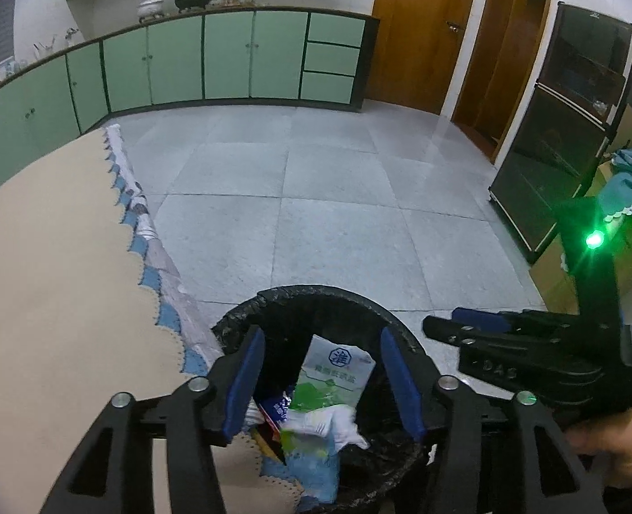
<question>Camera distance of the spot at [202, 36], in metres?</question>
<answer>The spot at [202, 36] has a depth from the camera of 1.33 metres.</answer>
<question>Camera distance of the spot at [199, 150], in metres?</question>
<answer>The spot at [199, 150] has a depth from the camera of 1.27 metres.</answer>
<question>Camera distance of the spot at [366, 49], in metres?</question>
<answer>The spot at [366, 49] has a depth from the camera of 1.48 metres.</answer>
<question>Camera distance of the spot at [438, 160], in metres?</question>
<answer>The spot at [438, 160] has a depth from the camera of 1.50 metres.</answer>
